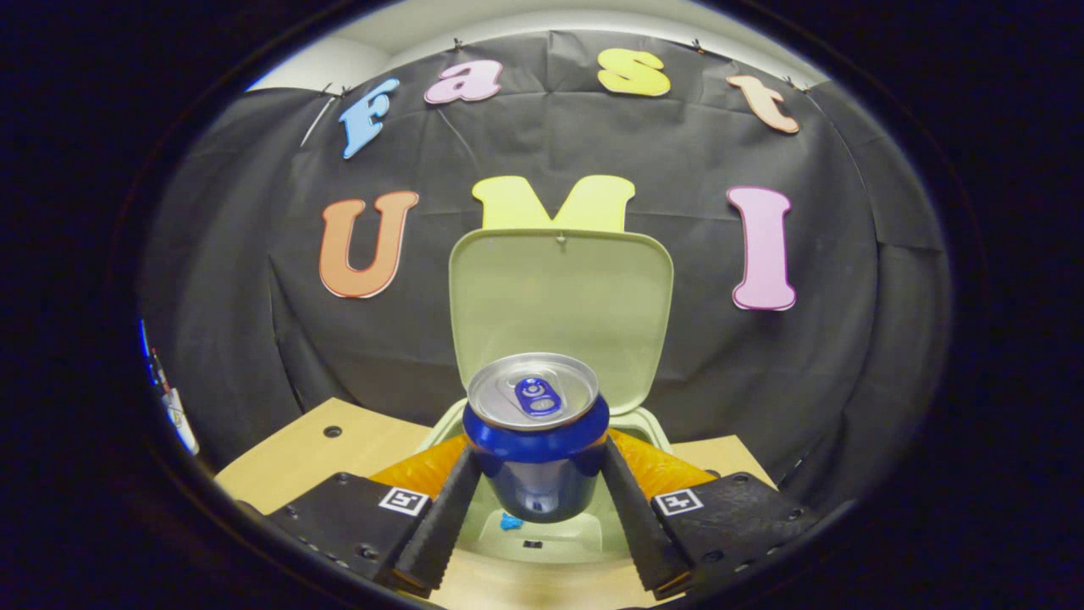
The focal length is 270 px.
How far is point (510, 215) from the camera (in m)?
0.530
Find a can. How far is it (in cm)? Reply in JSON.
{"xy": [536, 413], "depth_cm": 10.1}
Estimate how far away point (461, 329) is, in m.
0.226
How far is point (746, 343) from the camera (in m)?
0.460
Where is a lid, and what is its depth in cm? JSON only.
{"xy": [559, 291], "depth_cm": 21.6}
